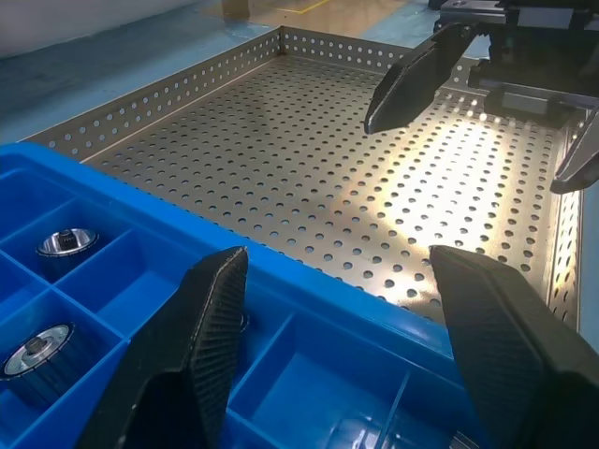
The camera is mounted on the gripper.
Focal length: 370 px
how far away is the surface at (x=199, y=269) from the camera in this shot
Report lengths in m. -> 0.085m
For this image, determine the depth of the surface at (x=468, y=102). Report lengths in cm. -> 43.2cm
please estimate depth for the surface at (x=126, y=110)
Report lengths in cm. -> 37.2cm
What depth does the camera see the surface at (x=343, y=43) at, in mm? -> 508mm
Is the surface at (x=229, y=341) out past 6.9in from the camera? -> No
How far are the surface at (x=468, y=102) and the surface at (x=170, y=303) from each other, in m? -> 0.454m
